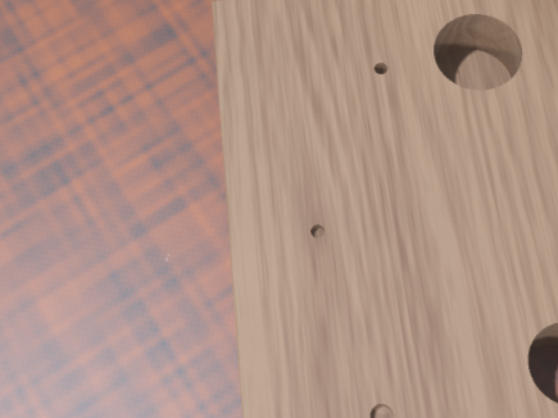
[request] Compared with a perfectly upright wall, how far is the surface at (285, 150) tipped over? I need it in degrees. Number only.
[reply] 90
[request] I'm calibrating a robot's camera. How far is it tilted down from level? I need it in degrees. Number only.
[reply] 69
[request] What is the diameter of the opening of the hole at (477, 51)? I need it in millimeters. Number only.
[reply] 28
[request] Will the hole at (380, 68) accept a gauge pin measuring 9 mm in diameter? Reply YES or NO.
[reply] NO
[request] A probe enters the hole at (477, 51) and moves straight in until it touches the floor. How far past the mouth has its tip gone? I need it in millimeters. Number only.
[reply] 22
